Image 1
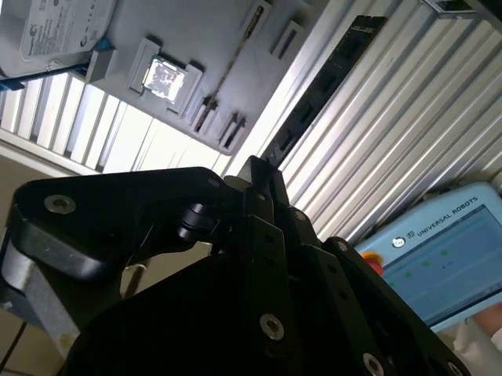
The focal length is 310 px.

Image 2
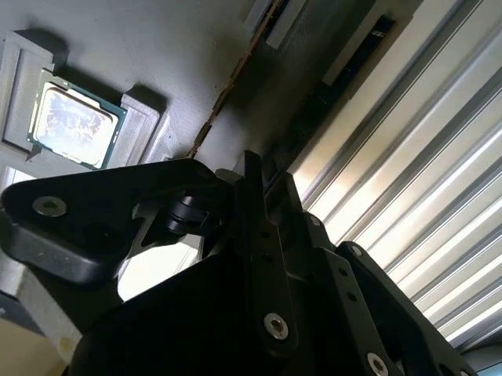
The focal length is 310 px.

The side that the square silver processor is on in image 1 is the left.
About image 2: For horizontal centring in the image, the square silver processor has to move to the right.
